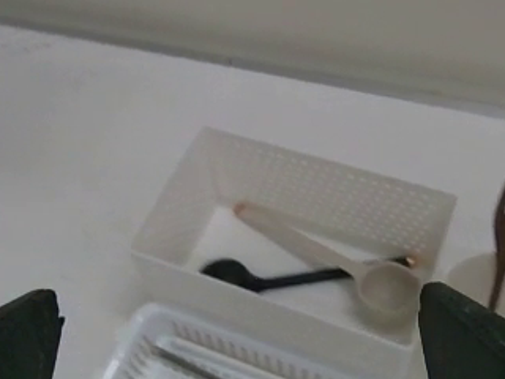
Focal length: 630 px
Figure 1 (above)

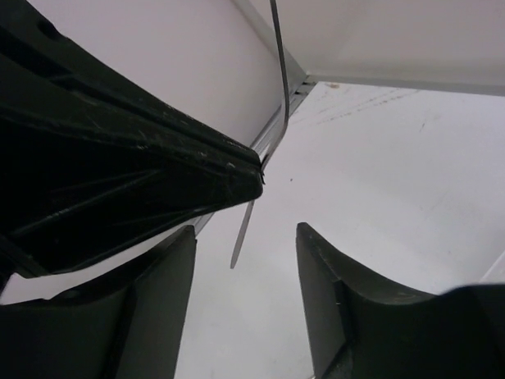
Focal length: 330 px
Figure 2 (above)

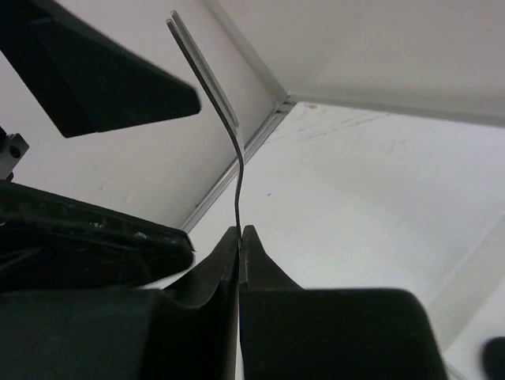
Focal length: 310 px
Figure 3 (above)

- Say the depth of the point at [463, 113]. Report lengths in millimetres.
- 431 mm.
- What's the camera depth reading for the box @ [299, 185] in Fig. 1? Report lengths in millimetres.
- 489 mm.
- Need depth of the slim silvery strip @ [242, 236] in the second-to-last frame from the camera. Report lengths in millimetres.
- 550 mm.
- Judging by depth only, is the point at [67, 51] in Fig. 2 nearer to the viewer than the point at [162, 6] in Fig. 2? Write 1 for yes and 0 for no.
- 1
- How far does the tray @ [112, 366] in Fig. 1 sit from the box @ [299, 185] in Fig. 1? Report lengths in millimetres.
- 194 mm.
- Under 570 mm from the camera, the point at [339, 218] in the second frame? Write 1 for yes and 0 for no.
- 1
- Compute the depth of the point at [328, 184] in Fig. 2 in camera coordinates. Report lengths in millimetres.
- 508 mm.
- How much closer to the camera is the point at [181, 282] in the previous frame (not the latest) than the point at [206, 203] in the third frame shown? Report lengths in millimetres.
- 616 mm.
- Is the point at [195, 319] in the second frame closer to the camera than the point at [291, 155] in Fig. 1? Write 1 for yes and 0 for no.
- 0
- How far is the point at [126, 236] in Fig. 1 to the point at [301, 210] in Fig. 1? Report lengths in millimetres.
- 157 mm.
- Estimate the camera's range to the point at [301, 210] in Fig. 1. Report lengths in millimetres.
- 517 mm.
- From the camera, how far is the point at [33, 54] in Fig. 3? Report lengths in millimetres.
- 137 mm.
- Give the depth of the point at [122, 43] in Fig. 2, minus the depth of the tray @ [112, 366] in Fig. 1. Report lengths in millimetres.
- 178 mm.
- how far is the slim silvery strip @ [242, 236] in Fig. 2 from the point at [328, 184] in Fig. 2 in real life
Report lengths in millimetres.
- 167 mm.
